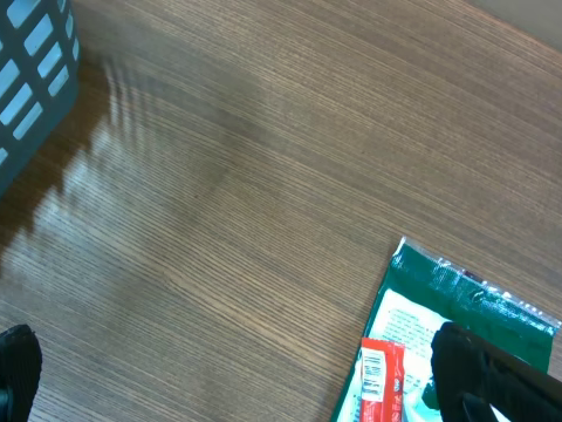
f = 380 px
Question: Reading the photo left to right like a line of English text, do you come to the green package before or after the photo's centre? Format: JSON
Answer: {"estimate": "after"}

Question: A scan reads the image's pixels row by row starting from the bottom. Which does it reach first, the green package or the red packet at column 382, row 367? Format: JSON
Answer: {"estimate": "the red packet"}

Question: Ignoring the half of the frame that the green package is missing from, which half remains to look at, left or right? Format: JSON
Answer: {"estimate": "right"}

